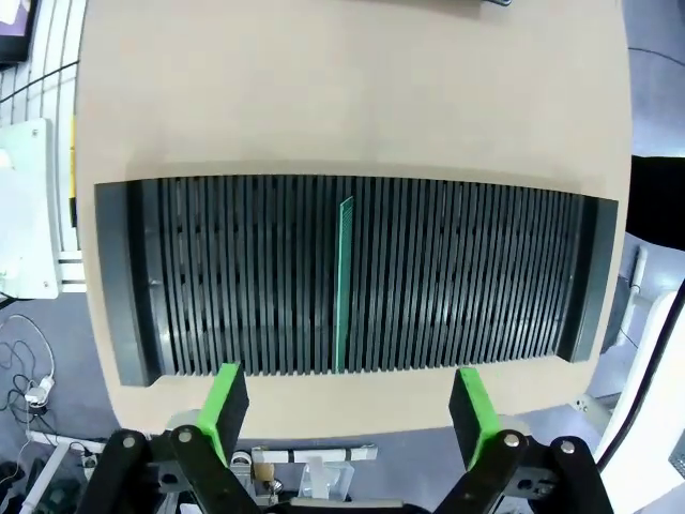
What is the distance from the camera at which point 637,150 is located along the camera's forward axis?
4.176 ft

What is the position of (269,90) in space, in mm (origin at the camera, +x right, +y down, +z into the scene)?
(-61, -150, 297)

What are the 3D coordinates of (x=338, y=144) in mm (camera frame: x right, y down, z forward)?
(-2, -106, 316)

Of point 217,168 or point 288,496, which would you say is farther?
point 288,496

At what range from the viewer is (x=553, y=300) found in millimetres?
359

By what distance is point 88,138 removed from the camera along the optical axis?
282 mm

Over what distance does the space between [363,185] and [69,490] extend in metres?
2.157

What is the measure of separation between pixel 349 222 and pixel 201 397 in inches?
9.09

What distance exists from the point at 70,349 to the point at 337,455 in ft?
3.836

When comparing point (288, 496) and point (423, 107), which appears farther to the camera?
point (288, 496)

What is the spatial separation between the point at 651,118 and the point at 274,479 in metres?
2.340

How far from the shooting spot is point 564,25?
0.305 m

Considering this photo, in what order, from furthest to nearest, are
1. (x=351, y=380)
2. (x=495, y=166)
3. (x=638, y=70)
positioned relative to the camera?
(x=638, y=70) > (x=351, y=380) > (x=495, y=166)

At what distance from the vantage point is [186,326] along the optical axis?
319mm

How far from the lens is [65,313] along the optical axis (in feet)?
3.901

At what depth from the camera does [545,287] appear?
353mm

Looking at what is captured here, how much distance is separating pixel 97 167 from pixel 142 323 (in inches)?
5.85

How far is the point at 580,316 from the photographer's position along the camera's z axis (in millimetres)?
345

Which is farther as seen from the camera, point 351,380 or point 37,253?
point 37,253

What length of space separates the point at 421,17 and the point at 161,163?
268 millimetres

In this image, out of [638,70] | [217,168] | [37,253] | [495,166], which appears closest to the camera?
[217,168]

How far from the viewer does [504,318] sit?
359 millimetres

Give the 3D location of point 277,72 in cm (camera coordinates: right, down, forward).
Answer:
(-5.4, -16.6, 29.3)
